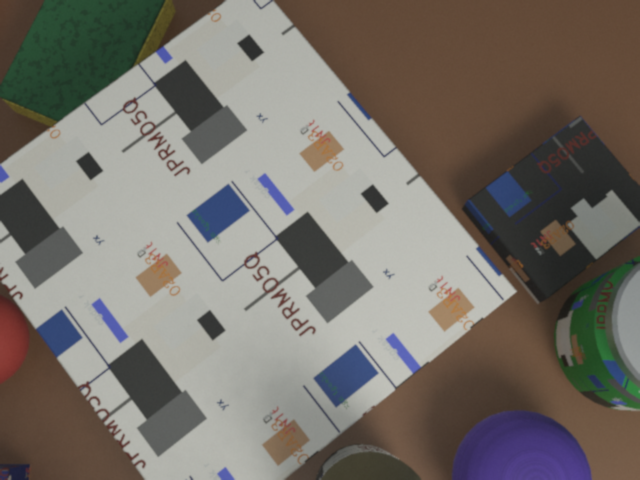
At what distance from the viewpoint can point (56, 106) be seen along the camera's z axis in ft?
1.74

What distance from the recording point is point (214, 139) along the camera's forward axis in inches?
18.75

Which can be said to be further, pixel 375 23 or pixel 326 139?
pixel 375 23

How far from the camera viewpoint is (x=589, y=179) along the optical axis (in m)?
0.53

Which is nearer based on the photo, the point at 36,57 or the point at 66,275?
the point at 66,275

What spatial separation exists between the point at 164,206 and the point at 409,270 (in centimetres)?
13.3

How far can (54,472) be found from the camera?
1.711ft

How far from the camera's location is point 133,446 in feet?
1.46

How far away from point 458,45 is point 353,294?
0.666 ft

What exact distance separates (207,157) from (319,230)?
7.2 centimetres

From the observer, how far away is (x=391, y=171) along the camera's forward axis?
1.550ft

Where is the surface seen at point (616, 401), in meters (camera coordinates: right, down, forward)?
(0.161, 0.088, 0.482)

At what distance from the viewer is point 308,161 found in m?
0.47

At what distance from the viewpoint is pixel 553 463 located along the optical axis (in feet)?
1.48

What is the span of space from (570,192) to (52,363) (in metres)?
0.33

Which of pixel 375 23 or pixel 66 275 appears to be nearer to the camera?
pixel 66 275

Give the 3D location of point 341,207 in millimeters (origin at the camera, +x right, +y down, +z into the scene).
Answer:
(11, -17, 469)
